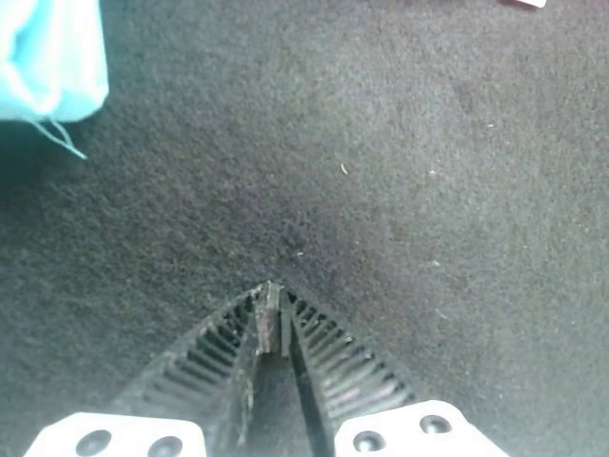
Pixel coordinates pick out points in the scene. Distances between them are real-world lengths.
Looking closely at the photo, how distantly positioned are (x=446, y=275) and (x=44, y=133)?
0.430 feet

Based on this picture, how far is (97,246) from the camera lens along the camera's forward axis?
0.125 m

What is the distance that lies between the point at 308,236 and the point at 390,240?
28mm

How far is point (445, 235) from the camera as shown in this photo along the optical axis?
145mm

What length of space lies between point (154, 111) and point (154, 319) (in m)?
0.062

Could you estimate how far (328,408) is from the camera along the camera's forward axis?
3.56 inches

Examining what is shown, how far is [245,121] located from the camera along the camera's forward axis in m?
0.137

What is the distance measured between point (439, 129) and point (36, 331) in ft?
0.451

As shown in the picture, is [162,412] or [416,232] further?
[416,232]

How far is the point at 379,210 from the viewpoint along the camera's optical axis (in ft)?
0.467

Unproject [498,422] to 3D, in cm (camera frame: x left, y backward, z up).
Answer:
(-6.5, -14.3, -6.6)

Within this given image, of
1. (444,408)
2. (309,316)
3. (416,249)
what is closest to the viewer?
(444,408)

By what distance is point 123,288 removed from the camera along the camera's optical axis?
125 millimetres

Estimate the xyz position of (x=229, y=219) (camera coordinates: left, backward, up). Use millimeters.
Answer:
(21, -132, 1)

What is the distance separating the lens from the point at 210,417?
0.086m

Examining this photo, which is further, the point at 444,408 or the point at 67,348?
the point at 67,348

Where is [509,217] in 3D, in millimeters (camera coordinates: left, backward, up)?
(-70, -144, 2)

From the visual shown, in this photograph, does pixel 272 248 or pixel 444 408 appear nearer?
pixel 444 408

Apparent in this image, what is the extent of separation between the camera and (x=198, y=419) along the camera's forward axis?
85 millimetres

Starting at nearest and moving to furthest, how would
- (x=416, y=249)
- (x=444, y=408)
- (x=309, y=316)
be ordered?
1. (x=444, y=408)
2. (x=309, y=316)
3. (x=416, y=249)

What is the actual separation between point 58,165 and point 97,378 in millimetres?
62

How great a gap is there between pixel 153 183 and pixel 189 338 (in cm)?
5.0

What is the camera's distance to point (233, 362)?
0.097 metres
